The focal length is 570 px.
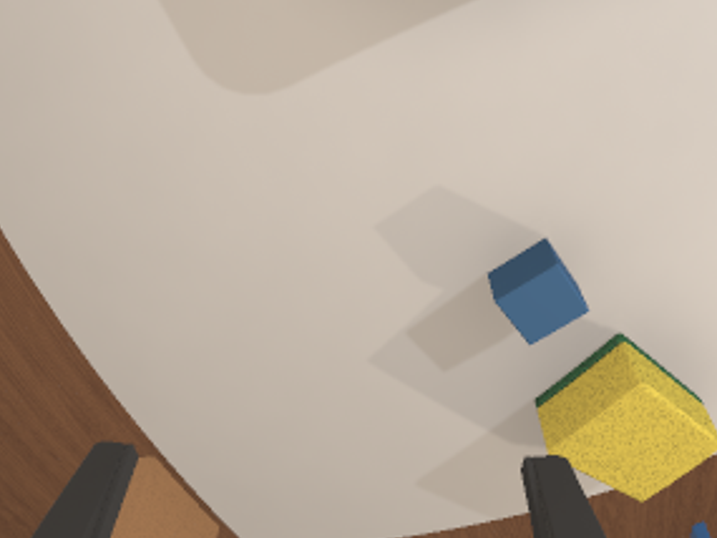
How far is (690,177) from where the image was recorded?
0.700ft

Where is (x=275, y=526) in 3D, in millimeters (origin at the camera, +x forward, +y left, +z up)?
(368, 57, -179)

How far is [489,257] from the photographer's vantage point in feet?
0.783

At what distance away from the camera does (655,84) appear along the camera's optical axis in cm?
19.2

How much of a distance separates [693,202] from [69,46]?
0.269m

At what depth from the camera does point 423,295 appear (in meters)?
0.251

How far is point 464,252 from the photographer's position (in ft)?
0.780

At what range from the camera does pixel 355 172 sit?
0.220 metres

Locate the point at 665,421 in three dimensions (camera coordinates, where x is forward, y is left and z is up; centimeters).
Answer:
(24.2, -14.5, -7.7)

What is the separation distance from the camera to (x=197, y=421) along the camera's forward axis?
12.12 inches

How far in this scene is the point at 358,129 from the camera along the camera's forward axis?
21.0 cm

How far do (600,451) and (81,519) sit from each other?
0.783ft
